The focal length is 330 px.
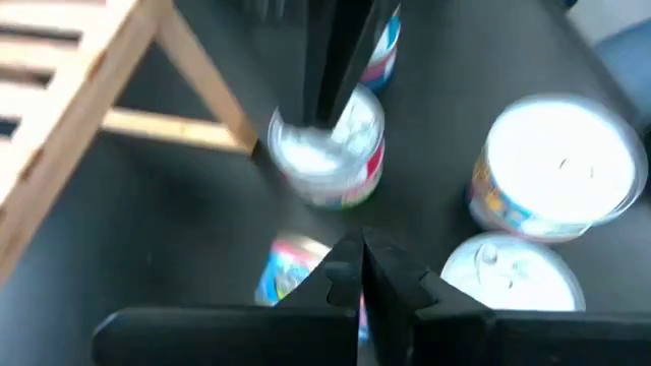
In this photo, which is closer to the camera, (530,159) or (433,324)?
(433,324)

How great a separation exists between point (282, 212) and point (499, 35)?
0.938 ft

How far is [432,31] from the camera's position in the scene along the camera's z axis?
351 mm

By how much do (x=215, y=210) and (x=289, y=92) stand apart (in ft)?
0.701

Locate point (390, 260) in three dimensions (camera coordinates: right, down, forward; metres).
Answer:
(0.015, 0.018, 0.080)

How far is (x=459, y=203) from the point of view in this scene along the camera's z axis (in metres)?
0.273

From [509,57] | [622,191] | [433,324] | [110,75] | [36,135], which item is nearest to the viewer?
[433,324]

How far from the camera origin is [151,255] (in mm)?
292

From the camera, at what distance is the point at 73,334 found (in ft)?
0.896

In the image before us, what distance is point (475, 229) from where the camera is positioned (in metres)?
0.263

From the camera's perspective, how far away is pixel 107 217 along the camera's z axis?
0.314 metres

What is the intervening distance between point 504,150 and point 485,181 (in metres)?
0.022

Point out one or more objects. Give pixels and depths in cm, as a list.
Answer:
- small tin (328,147): 23.9 cm

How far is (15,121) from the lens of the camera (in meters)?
0.147

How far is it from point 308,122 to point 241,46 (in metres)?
0.311

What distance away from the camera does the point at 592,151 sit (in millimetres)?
198

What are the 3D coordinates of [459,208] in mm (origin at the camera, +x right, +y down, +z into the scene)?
(108, 19, 272)

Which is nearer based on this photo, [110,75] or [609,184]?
[110,75]
